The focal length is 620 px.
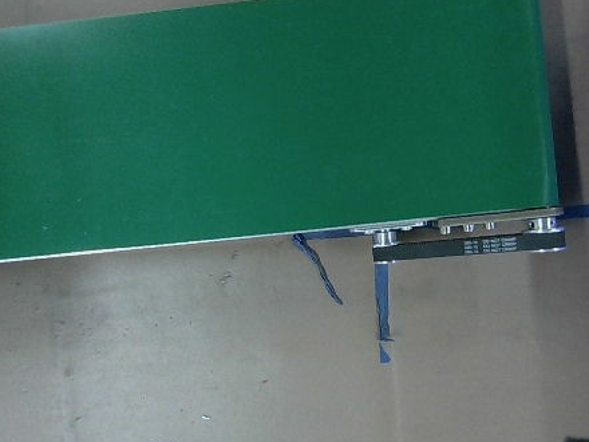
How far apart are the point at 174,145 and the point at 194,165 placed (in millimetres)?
18

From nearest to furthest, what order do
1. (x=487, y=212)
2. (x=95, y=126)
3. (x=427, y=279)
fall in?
(x=487, y=212) → (x=95, y=126) → (x=427, y=279)

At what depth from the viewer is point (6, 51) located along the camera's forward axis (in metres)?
0.413

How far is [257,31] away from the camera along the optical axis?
0.397 meters

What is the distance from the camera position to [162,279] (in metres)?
0.474

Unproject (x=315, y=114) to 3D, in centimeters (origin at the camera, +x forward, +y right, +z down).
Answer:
(39.5, 1.3, -6.8)

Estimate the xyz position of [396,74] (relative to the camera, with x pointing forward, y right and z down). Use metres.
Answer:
(0.390, 0.065, -0.093)

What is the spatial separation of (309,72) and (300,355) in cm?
20.7

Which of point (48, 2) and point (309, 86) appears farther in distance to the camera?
point (48, 2)

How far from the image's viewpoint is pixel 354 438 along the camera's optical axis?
46.1 cm

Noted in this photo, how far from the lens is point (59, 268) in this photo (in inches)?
18.93

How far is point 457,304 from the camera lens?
453 mm

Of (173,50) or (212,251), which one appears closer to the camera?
(173,50)

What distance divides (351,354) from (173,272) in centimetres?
14.8

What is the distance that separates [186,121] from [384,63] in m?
0.132

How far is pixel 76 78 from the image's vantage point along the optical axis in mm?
409

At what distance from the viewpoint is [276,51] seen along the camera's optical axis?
397 mm

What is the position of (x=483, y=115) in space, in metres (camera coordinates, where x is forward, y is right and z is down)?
(0.385, 0.119, -0.066)

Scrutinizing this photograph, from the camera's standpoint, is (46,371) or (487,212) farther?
(46,371)

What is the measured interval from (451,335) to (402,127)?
165 millimetres

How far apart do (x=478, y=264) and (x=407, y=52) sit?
165 mm

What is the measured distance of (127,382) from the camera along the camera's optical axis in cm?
47.7

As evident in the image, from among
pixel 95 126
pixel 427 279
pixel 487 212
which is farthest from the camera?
pixel 427 279
